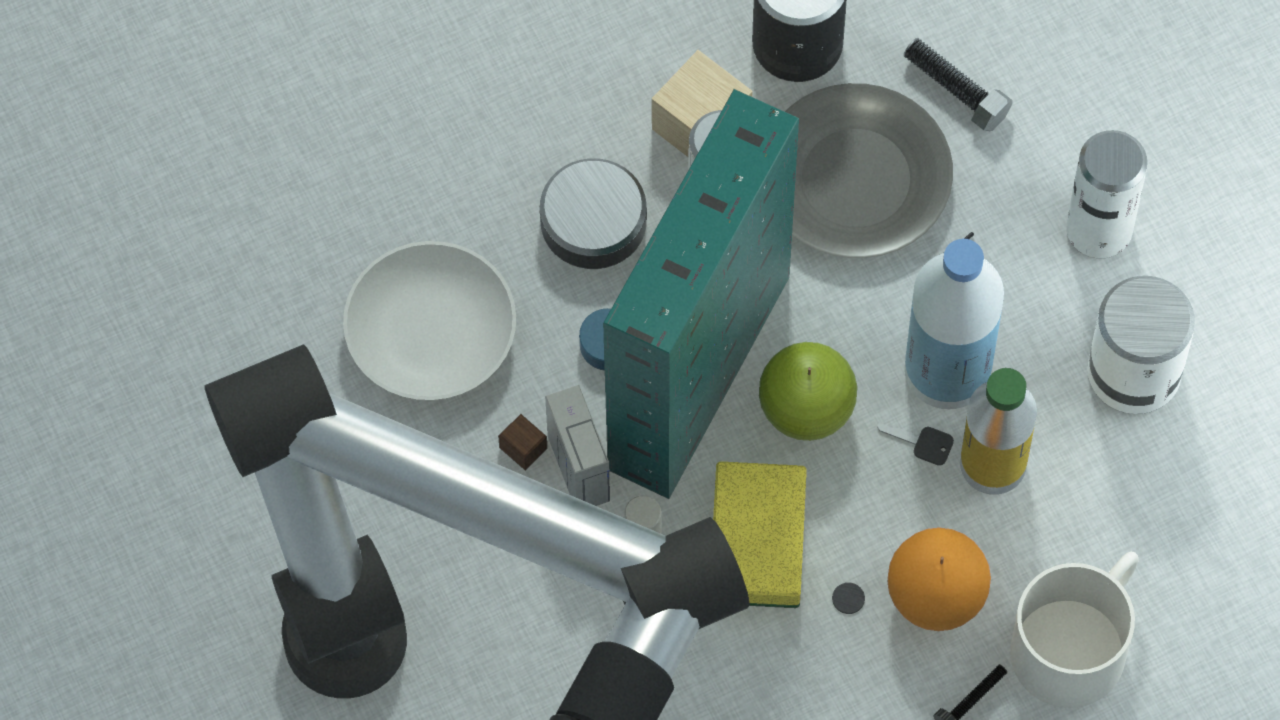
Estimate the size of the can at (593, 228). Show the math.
True span ≈ 8.9 cm
Edge pixels: (593, 158), (593, 268)
Span in the image = 268 - 158 = 110 px
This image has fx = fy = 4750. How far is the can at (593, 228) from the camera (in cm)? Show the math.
Distance from the camera = focal length · true span / span in the image = 4750 · 8.9 / 110 = 384.3 cm
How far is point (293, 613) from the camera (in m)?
3.529
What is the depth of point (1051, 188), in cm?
380.6
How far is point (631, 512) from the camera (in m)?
3.640
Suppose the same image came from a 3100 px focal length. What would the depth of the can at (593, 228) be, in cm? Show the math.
Distance from the camera = focal length · true span / span in the image = 3100 · 8.9 / 110 = 250.8 cm
